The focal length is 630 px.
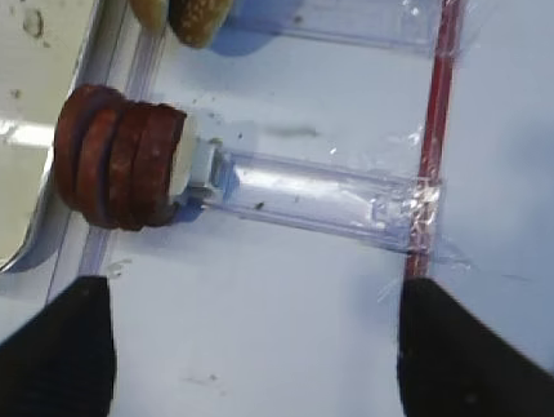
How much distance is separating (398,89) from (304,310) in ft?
0.420

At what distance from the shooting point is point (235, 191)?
33.8 centimetres

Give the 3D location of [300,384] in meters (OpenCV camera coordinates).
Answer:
(0.011, 0.085, 0.320)

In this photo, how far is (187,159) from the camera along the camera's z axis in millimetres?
294

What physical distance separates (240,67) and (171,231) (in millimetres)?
99

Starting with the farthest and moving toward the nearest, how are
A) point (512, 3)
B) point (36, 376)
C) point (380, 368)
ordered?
1. point (512, 3)
2. point (380, 368)
3. point (36, 376)

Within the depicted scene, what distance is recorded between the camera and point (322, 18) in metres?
0.352

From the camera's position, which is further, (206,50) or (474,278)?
(206,50)

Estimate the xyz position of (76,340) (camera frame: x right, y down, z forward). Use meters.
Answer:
(-0.031, 0.020, 0.099)

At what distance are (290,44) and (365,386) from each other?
0.606ft

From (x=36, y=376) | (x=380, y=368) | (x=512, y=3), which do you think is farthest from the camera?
(x=512, y=3)

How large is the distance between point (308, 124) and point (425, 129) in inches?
2.45

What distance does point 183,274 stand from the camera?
33.3 cm

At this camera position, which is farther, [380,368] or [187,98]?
[187,98]

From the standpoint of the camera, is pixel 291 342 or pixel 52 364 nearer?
pixel 52 364

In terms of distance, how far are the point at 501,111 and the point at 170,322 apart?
20.5 cm

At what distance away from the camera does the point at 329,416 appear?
0.316 m

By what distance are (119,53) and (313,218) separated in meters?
0.148

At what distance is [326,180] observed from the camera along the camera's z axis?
33.5cm

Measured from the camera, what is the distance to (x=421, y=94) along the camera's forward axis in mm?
339

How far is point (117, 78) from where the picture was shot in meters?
0.355

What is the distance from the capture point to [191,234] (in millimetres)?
336

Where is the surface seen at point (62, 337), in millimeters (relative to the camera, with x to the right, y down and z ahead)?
(-32, 19, 95)
